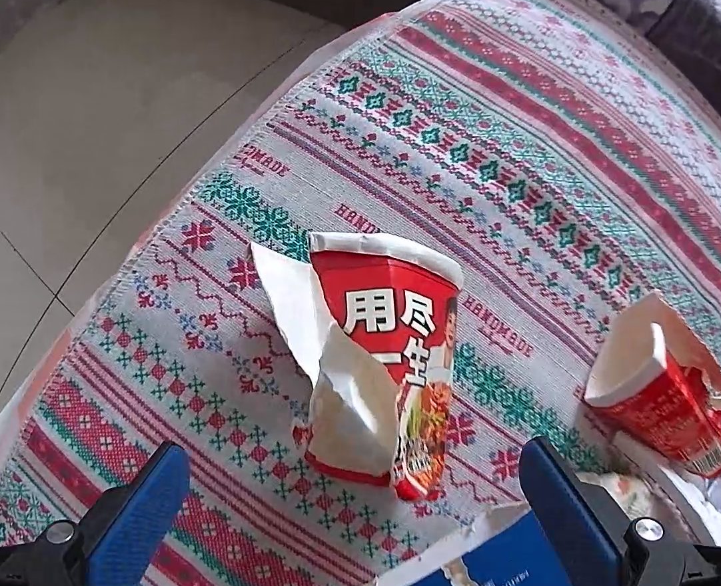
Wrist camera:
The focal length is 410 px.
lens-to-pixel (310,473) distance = 6 in
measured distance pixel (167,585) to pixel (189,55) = 27 in
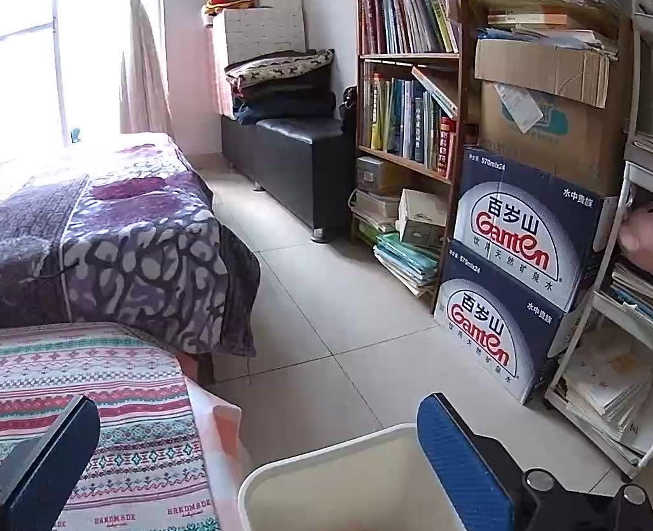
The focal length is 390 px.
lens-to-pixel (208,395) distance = 17 in
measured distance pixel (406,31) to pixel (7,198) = 48 in
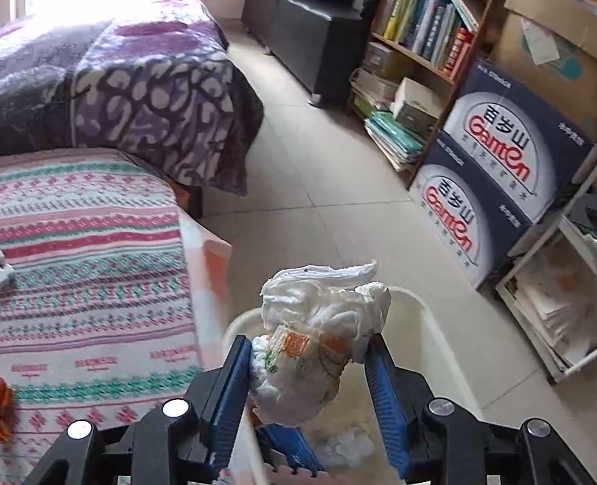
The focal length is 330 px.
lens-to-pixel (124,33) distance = 23 in
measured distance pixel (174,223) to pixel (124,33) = 23 in
